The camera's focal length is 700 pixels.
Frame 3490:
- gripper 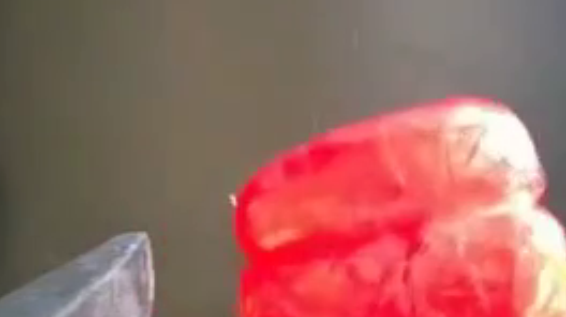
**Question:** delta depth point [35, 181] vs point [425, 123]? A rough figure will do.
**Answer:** 6 centimeters

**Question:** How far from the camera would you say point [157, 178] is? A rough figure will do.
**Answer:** 21 centimeters

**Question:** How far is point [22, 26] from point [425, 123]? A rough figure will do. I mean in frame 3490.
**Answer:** 14 centimeters

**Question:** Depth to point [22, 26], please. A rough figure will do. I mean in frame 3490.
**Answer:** 23 centimeters

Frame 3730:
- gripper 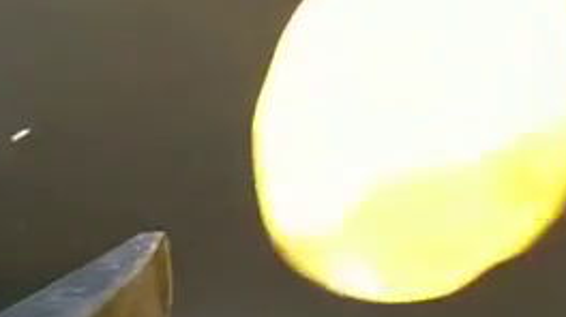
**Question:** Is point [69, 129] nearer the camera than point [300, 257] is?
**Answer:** no

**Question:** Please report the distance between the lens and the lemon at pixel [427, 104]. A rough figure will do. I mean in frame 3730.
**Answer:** 11 centimeters

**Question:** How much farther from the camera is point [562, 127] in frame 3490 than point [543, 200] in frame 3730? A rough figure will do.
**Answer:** 9 centimeters

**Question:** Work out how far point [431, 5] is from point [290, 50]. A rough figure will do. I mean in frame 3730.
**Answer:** 3 centimeters

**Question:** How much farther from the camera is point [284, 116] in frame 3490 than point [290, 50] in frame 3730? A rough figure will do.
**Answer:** 8 centimeters

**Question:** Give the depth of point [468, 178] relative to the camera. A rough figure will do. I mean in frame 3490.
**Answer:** 14 centimeters

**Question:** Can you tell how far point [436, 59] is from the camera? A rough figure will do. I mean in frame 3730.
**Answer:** 11 centimeters

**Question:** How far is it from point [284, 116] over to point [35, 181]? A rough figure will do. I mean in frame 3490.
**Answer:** 8 centimeters

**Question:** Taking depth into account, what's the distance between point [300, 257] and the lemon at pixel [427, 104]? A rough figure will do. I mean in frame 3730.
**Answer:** 4 centimeters

